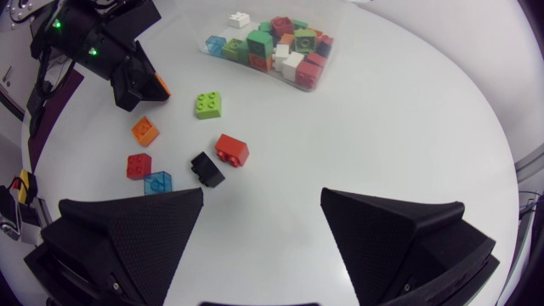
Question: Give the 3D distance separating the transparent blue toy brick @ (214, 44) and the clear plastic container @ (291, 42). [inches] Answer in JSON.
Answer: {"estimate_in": 5.8}

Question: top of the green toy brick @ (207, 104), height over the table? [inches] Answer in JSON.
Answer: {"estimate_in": 0.9}

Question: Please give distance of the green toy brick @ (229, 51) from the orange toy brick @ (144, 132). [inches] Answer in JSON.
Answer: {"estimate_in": 7.1}

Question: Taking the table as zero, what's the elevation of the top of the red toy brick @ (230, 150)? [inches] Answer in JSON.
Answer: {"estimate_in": 1.2}

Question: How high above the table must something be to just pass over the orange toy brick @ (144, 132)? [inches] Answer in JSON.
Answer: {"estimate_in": 0.8}

